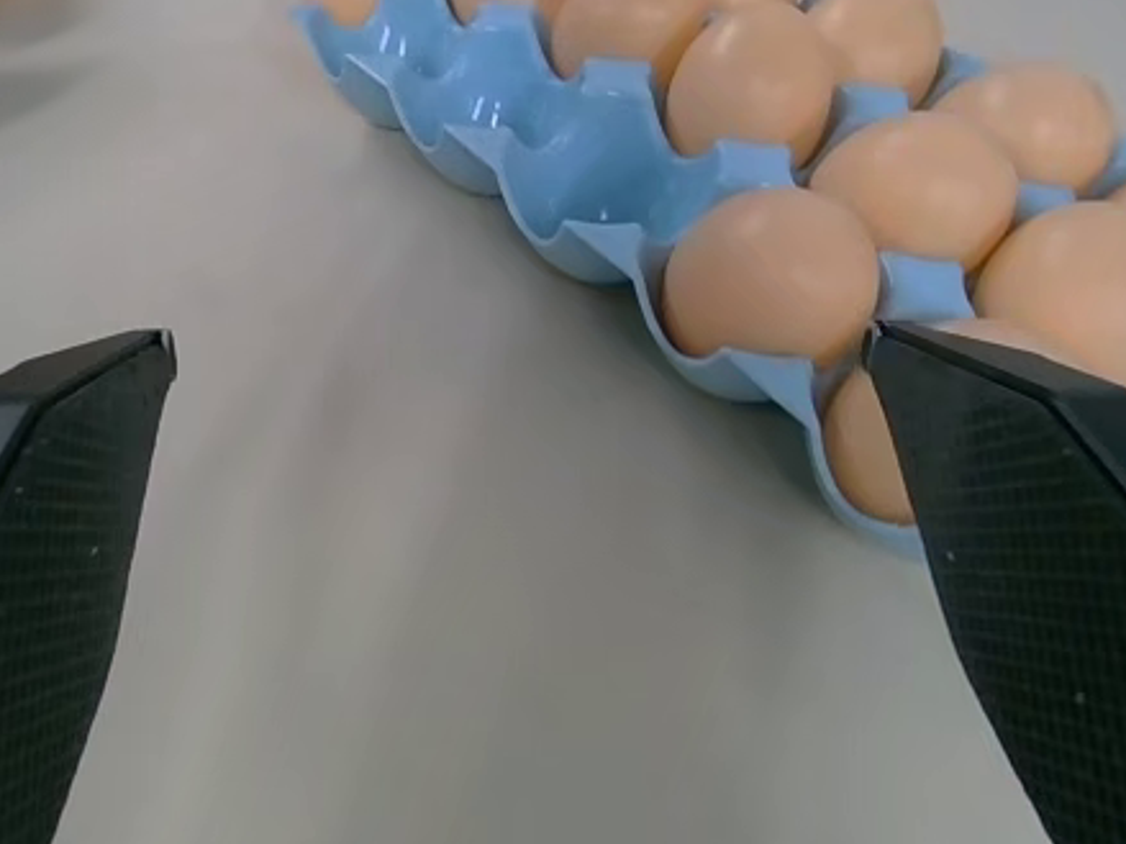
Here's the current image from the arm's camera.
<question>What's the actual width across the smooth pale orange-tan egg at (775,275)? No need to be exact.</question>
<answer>About 4cm, judging by the image.</answer>
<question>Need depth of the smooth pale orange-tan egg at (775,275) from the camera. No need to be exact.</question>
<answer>20cm, roughly.</answer>
